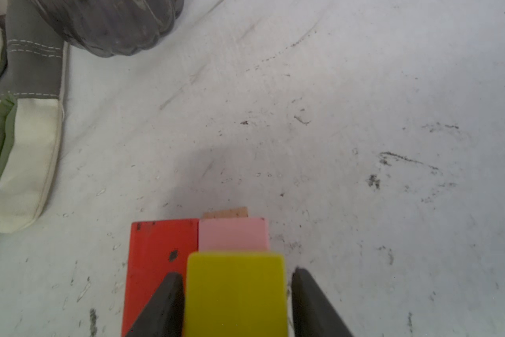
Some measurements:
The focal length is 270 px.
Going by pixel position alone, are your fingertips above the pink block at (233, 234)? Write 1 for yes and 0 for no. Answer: 0
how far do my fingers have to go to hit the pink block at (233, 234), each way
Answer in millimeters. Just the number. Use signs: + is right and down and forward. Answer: [+1, -2, +19]
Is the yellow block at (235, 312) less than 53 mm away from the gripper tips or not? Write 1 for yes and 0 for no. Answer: 1
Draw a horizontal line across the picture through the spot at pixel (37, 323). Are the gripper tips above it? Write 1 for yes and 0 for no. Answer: 1
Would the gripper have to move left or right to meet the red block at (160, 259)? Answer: left
